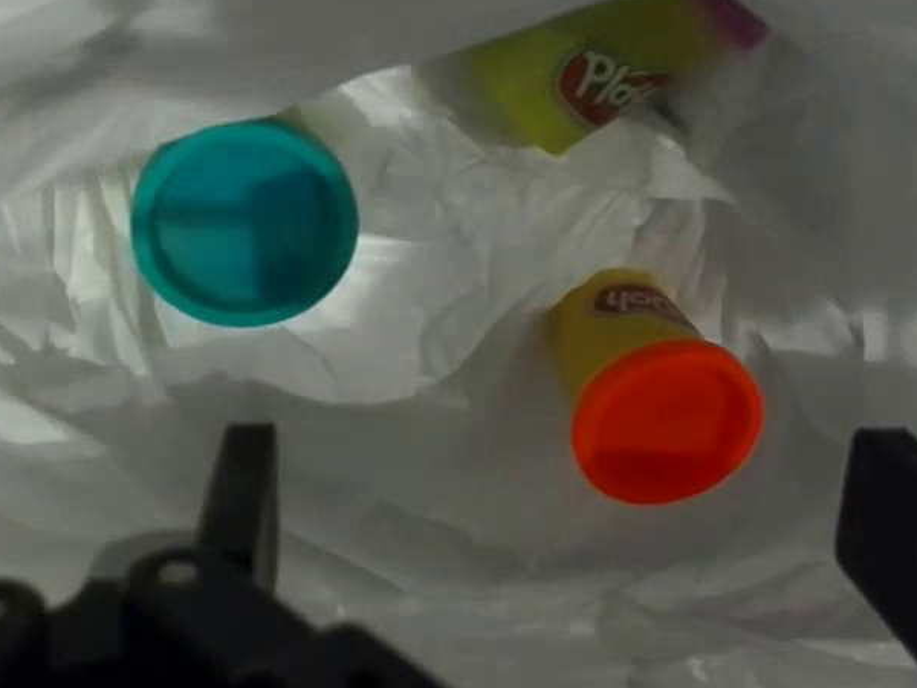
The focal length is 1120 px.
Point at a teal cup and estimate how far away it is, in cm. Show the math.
Pixel: (246, 220)
Opposite edges: (132, 244), (357, 207)
Apparent size = sqrt((357 - 132)^2 + (244 - 207)^2) = 228 px
Actual size: about 5.0 cm
Depth = focal length * actual size / apparent size = 1120 * 5.0 / 228 = 24.6 cm
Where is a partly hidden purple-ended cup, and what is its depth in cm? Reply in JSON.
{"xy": [615, 63], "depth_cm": 25.3}
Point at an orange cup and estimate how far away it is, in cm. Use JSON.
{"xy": [653, 396], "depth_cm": 29.4}
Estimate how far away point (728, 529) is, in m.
0.379
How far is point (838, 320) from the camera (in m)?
0.338
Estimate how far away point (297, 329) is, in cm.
32.8
